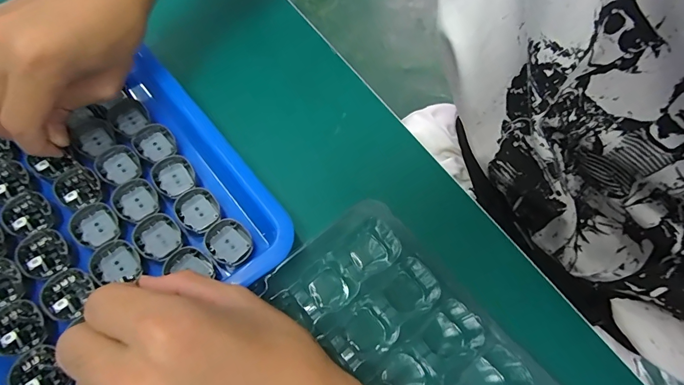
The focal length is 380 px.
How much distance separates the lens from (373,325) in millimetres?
225

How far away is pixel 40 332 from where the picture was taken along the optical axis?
0.201 metres

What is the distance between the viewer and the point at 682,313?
9.66 inches

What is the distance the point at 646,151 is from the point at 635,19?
73 mm

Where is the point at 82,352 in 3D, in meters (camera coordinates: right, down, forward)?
(-0.096, 0.059, 0.141)

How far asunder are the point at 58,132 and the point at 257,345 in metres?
0.185

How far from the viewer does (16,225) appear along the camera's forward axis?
0.226 metres

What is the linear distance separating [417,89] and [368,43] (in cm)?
25.0

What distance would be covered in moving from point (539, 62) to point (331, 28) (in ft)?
4.451

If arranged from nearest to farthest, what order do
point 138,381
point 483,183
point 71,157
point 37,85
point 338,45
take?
point 138,381 → point 37,85 → point 71,157 → point 483,183 → point 338,45

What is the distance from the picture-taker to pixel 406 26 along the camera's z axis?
4.690ft

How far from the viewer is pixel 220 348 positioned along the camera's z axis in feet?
0.455

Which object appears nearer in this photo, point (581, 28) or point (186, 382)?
point (186, 382)

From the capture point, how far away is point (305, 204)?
0.854 ft

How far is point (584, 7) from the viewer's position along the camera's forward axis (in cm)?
19.3

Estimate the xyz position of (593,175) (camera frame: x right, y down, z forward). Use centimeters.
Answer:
(16.9, -1.1, 25.7)

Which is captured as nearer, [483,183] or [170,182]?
[170,182]

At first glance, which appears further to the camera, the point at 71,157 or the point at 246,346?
the point at 71,157

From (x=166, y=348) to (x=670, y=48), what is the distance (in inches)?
10.52

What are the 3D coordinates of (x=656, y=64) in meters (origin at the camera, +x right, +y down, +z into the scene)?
(0.168, -0.068, 0.204)

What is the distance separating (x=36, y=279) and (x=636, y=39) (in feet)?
1.159

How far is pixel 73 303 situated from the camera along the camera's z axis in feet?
0.687

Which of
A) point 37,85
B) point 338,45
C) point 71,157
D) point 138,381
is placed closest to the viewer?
point 138,381
